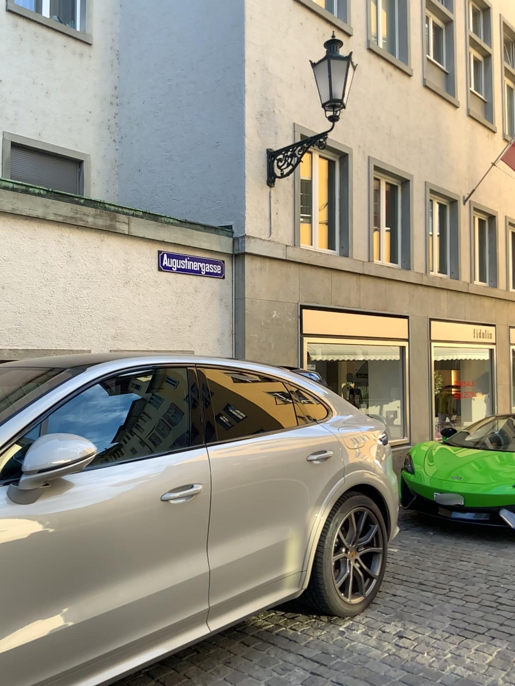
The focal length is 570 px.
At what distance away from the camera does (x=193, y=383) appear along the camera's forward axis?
3.00 m

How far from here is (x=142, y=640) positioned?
244 cm

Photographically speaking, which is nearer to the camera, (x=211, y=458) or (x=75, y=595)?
(x=75, y=595)

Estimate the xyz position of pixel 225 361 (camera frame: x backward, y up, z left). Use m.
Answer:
(-3.19, -0.15, 0.17)

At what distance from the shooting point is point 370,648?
303 centimetres

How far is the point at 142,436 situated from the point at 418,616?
1.99 metres

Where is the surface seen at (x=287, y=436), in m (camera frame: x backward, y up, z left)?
(-3.27, -0.58, -0.18)

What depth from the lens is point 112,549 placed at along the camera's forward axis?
2.34 m

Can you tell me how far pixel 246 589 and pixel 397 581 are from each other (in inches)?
60.4

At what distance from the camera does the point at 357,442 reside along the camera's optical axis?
3.66 meters

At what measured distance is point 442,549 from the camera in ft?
15.5

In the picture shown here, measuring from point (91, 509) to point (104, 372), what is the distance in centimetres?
66

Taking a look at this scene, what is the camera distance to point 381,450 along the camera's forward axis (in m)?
3.96

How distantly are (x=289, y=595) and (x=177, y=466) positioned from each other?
119 cm

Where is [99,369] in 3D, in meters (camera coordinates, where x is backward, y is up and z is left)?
(-2.67, -0.16, 0.74)

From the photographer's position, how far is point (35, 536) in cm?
210

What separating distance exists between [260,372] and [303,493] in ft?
2.42

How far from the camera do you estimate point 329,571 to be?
339 cm

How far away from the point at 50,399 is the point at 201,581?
1109 millimetres
